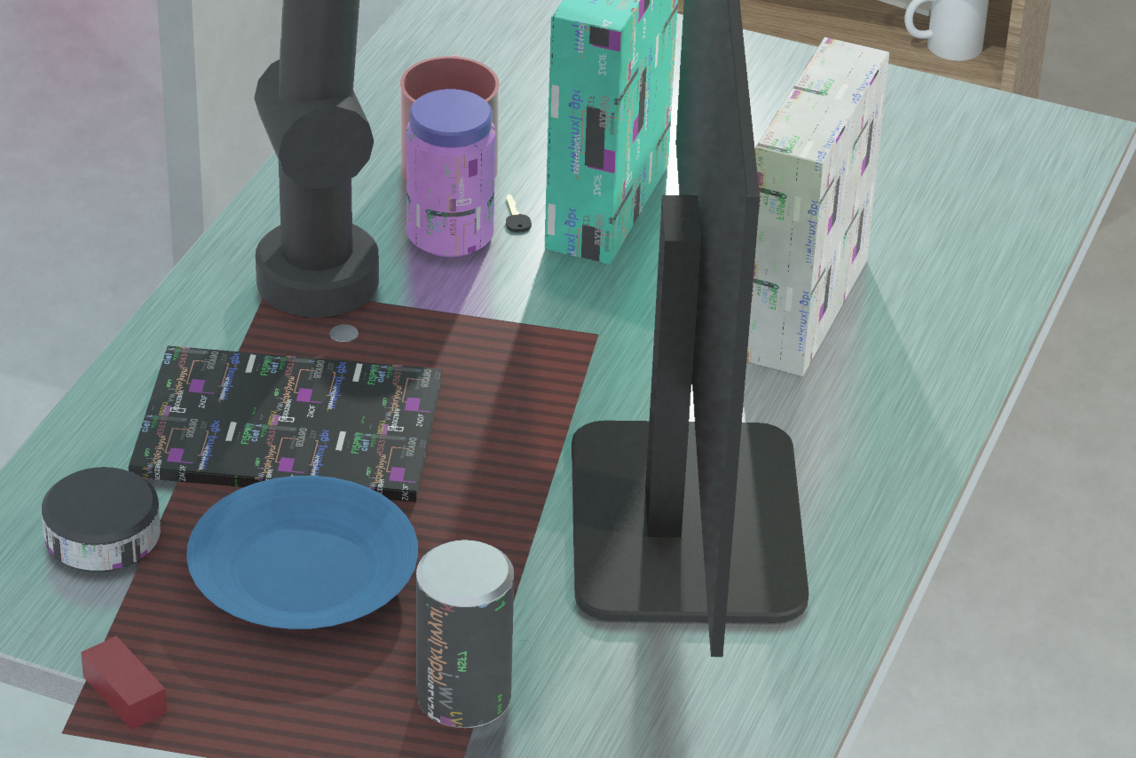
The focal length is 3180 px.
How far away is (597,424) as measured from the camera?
244.8 cm

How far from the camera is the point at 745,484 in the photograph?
239.7cm

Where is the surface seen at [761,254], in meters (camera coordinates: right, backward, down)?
(0.150, -2.461, -0.097)

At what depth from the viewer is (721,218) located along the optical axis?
2.020m

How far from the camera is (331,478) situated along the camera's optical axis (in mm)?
2369

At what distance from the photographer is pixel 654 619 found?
7.502 ft

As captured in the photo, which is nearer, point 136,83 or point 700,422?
point 700,422

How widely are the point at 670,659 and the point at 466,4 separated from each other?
886mm

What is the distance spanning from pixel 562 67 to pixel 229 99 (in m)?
1.230

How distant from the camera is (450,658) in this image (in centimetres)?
215.4

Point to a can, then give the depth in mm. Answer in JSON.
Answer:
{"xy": [100, 519], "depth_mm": 2306}

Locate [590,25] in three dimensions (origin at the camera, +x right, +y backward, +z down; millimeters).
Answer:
(18, -2493, -277)

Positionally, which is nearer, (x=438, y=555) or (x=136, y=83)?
(x=438, y=555)

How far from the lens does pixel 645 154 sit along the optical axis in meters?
2.656

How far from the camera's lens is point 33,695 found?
3519mm

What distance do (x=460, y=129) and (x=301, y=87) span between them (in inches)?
6.45

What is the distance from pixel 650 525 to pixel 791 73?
663mm

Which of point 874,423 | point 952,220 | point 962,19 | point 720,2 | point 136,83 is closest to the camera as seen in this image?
point 720,2
